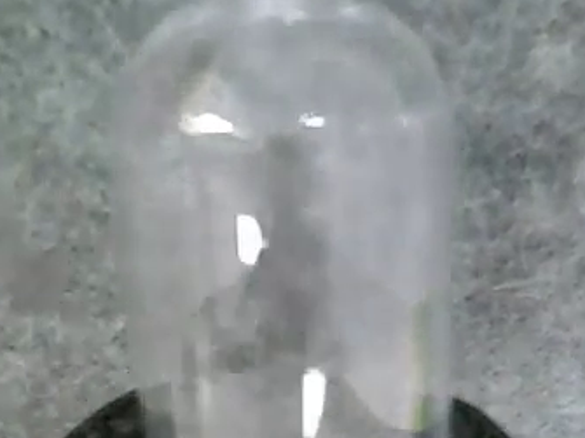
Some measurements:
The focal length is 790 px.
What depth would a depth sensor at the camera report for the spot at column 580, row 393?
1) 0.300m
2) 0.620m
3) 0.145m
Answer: 3
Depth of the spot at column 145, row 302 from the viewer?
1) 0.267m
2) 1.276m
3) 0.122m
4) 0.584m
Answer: 3
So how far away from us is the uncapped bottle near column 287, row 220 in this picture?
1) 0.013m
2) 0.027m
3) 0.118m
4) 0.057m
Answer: 3
